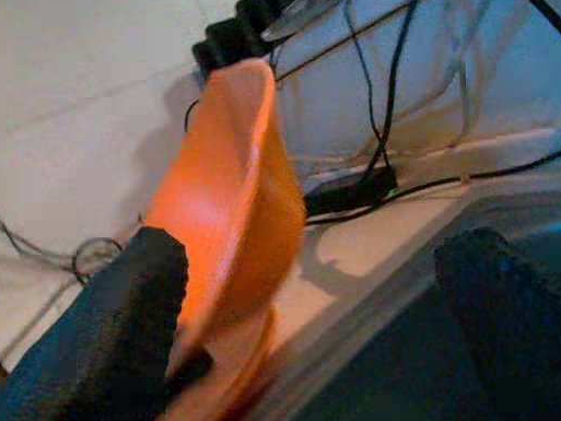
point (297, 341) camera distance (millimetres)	351
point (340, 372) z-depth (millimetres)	299
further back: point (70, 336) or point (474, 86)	point (474, 86)
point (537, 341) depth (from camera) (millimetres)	70
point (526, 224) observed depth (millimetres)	352
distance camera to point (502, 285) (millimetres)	79
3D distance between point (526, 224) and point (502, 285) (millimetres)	317
